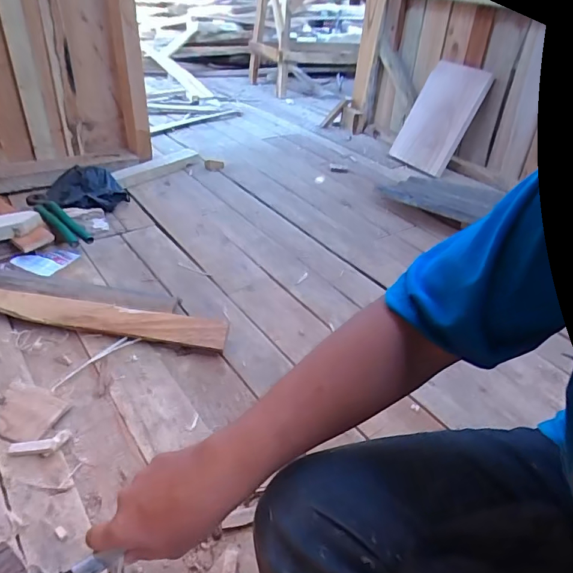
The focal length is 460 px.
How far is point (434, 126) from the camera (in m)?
1.478
